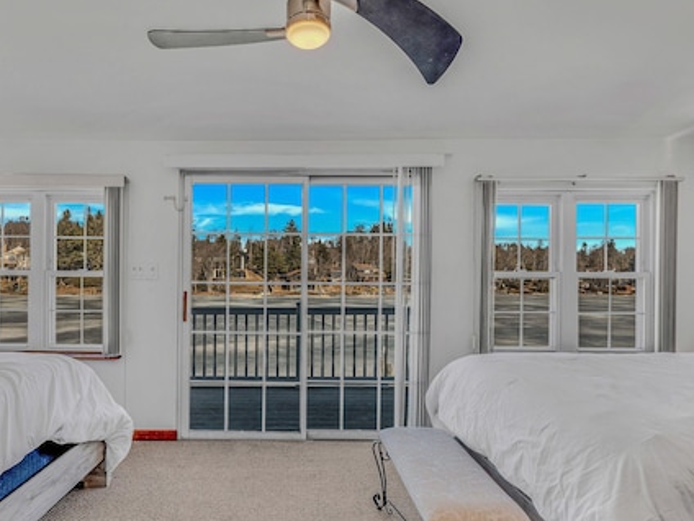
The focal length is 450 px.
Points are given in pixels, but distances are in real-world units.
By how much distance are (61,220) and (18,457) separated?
7.52 feet

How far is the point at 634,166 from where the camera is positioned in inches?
147

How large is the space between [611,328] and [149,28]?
3.88 metres

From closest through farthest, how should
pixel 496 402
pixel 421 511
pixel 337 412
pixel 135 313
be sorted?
pixel 421 511 < pixel 496 402 < pixel 135 313 < pixel 337 412

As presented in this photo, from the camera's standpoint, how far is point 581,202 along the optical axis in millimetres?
3820

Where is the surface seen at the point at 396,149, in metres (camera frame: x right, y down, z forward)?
(0.36, -0.84, 3.59)

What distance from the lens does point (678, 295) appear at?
3.70 meters

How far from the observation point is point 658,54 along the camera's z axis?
266cm

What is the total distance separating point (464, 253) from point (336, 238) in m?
0.99

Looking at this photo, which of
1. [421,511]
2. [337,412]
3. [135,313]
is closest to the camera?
[421,511]

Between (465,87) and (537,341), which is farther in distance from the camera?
(537,341)

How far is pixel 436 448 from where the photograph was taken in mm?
2158

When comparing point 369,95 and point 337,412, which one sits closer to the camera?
point 369,95

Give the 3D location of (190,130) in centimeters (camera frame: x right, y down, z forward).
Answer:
(-118, -97, 332)

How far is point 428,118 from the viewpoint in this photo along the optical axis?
331 cm

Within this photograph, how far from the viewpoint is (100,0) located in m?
2.02

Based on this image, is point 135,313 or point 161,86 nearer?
point 161,86

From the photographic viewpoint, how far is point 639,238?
152 inches

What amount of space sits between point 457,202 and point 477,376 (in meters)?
1.67

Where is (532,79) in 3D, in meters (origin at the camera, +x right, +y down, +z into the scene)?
(1.08, -1.07, 2.87)

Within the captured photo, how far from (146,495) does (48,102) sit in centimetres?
257

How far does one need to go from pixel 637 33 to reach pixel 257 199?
2.51 meters

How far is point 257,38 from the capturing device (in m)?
1.67
